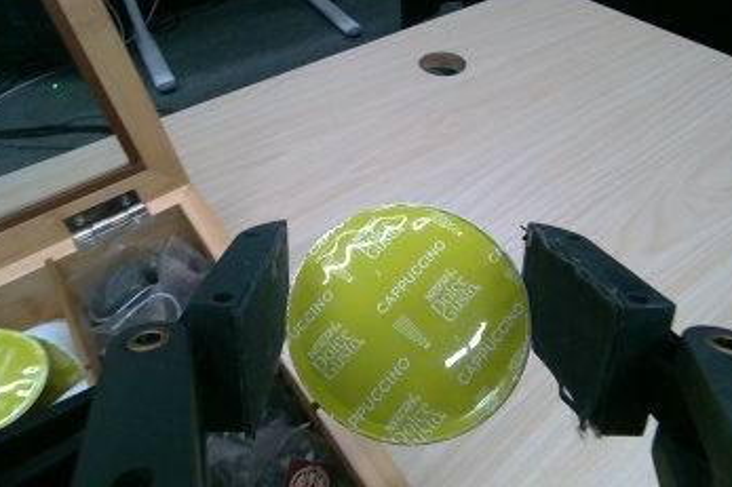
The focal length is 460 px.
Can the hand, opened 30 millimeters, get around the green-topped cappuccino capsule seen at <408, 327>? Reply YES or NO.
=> NO
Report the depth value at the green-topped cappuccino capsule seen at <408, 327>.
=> 8.3 centimeters
